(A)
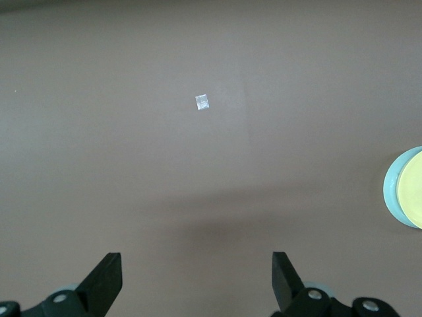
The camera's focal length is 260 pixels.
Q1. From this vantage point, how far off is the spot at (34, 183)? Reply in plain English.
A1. The spot at (34, 183) lies at roughly 581mm from the camera.

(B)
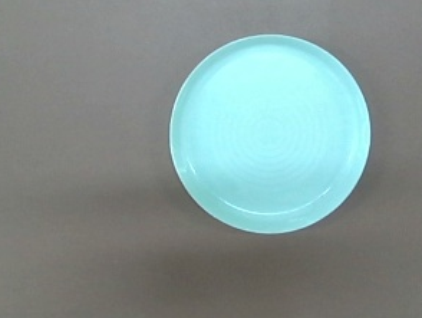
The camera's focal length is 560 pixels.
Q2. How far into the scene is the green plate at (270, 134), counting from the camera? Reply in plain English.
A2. The camera's distance to the green plate at (270, 134) comes out to 522mm.

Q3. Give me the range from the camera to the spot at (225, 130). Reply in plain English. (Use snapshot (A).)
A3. In camera coordinates, the spot at (225, 130) has a depth of 552mm.

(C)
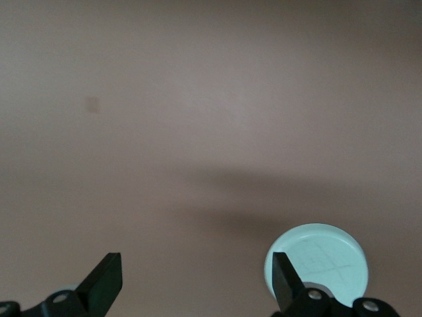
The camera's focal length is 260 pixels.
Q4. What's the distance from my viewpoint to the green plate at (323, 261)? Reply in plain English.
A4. The camera's distance to the green plate at (323, 261) comes out to 428mm.

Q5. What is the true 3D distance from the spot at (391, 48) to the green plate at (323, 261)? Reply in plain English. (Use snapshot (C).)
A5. The spot at (391, 48) and the green plate at (323, 261) sit about 365mm from each other.

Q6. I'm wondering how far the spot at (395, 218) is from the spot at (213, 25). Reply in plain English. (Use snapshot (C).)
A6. Between the spot at (213, 25) and the spot at (395, 218), the distance is 458mm.

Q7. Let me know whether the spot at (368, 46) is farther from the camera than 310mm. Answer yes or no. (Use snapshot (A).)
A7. yes

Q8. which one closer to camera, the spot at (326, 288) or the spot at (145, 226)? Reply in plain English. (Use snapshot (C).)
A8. In the comparison between the spot at (326, 288) and the spot at (145, 226), the closer to the camera is the spot at (326, 288).

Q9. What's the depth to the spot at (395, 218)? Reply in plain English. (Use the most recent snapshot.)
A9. The spot at (395, 218) appears at a camera distance of 444mm.

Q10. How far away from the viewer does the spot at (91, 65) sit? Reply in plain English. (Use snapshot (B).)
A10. The photo places the spot at (91, 65) at a depth of 521mm.

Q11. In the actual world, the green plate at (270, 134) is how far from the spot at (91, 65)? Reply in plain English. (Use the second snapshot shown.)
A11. Going straight from the green plate at (270, 134) to the spot at (91, 65) covers 180mm.

